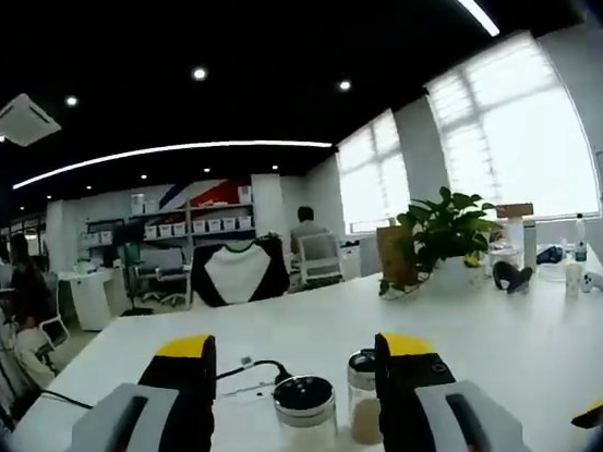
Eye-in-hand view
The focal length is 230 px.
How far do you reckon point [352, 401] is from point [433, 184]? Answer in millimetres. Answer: 2693 millimetres
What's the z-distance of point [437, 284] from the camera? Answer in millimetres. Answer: 687 millimetres
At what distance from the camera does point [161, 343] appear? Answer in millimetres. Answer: 479 millimetres
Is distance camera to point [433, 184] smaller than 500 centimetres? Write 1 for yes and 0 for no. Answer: 1
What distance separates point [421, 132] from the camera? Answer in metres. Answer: 2.369 metres
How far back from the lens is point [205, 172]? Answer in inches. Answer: 193.4 inches
